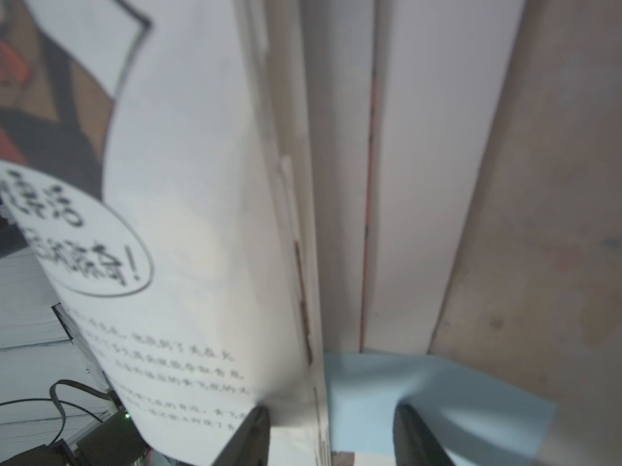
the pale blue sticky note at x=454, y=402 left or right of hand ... right
